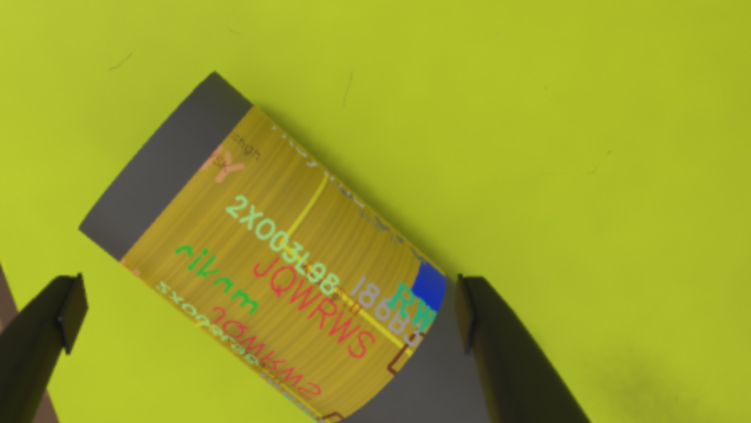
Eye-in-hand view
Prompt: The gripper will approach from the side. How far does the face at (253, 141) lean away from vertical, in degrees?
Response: 35 degrees

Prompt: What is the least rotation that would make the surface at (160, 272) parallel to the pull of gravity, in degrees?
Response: 51 degrees

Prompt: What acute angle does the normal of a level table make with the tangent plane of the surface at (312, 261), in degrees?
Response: 66 degrees

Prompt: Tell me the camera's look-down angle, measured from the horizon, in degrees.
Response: 77 degrees

